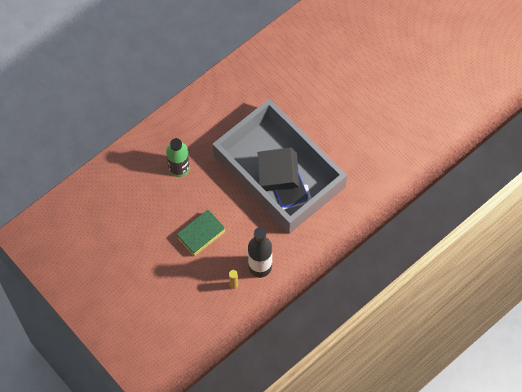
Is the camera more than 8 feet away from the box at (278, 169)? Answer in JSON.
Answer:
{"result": true}
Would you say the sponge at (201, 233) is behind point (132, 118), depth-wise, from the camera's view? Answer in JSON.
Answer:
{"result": false}
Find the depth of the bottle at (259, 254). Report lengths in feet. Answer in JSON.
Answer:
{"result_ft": 11.0}
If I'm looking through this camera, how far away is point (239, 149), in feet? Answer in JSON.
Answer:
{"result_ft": 12.0}
